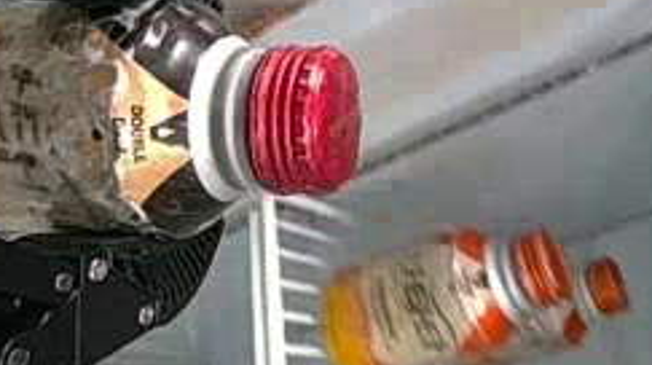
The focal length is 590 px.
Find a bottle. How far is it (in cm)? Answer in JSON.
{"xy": [111, 122], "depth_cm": 12.4}
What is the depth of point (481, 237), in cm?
29.8
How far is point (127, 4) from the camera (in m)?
0.14
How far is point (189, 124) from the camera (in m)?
0.13
